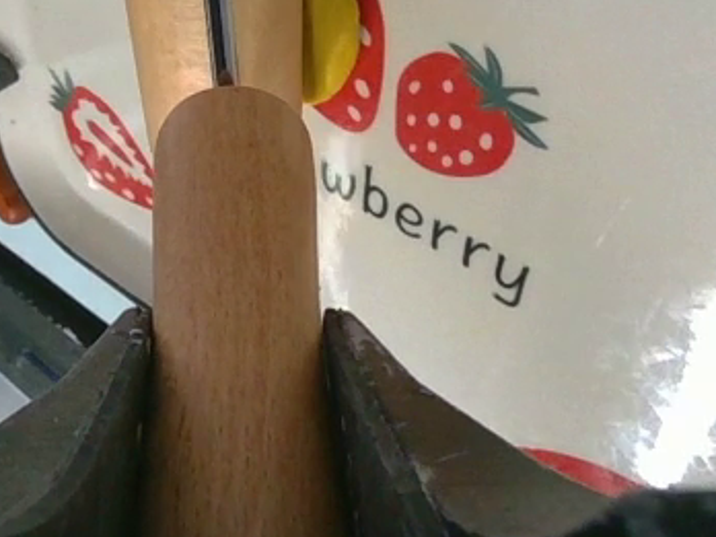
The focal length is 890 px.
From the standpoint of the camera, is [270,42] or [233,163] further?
[270,42]

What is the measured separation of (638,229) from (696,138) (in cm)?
2.6

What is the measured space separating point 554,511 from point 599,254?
141 mm

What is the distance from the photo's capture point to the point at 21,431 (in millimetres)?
89

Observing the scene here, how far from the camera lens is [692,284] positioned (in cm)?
19.4

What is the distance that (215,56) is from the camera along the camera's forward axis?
158mm

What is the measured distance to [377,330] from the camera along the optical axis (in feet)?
0.91

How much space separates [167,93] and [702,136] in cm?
11.0

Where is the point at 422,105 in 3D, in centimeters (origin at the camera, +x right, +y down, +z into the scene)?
(1.5, -3.9, 21.4)

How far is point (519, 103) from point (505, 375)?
84 mm

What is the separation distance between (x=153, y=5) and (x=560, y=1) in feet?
0.27

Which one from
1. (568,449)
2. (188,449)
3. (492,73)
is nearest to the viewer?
(188,449)

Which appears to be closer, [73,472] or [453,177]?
[73,472]

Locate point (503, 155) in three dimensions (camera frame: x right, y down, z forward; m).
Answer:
(0.032, -0.026, 0.207)

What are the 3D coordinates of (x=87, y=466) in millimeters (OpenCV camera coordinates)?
(-26, 19, 83)

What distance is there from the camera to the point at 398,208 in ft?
0.79

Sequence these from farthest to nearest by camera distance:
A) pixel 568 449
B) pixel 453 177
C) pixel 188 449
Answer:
pixel 568 449, pixel 453 177, pixel 188 449

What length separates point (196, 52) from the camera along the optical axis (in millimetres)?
181

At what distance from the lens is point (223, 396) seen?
0.370 feet

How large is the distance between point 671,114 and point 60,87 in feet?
0.76

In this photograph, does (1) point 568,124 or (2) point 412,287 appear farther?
(2) point 412,287

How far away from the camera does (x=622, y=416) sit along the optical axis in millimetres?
229

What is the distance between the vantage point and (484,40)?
0.631 feet
